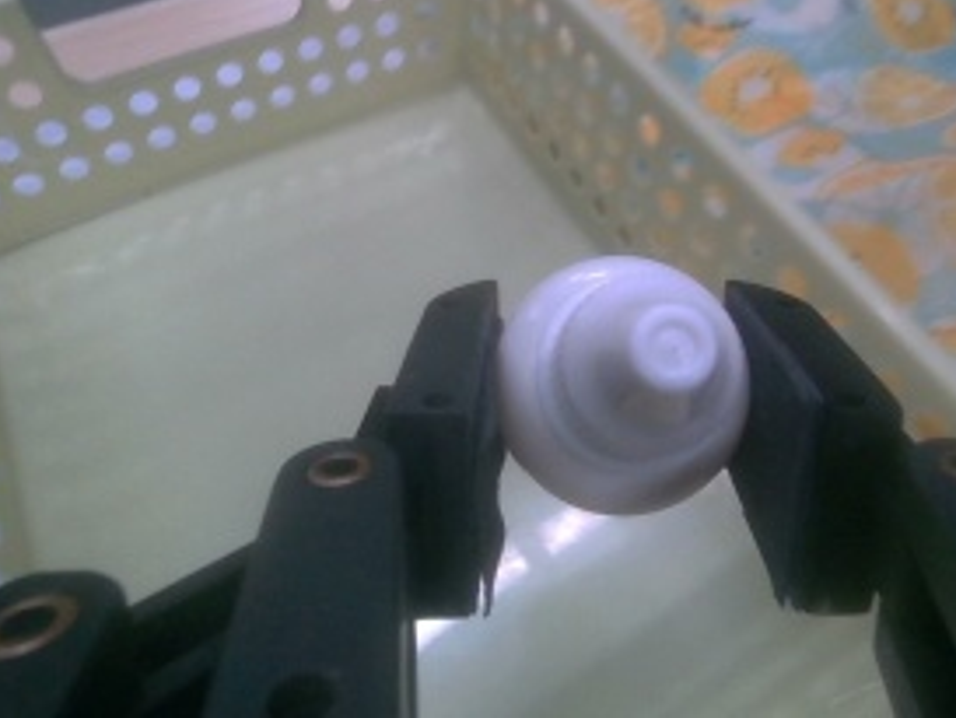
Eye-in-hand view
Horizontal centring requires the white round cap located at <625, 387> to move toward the left.
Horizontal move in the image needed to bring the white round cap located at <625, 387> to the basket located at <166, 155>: left.
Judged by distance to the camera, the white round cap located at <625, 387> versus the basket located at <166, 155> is closer.
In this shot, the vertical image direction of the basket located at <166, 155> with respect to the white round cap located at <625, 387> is up.
